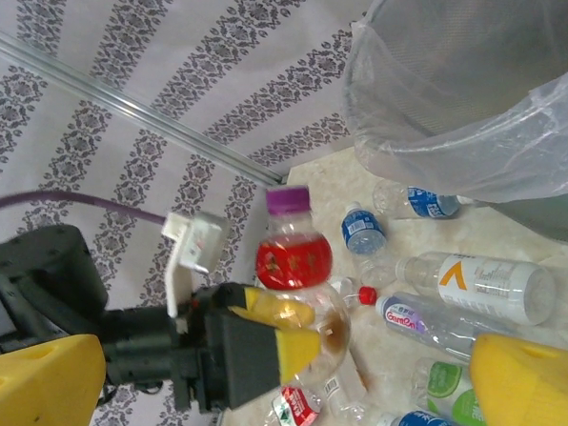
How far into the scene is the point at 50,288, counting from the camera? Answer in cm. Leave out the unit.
22.9

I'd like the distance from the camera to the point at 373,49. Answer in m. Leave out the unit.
0.378

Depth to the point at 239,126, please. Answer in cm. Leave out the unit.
85.5

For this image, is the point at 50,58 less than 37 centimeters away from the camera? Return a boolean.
false

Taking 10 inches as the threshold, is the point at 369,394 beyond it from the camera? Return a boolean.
true

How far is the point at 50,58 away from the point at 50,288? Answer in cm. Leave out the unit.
72.9

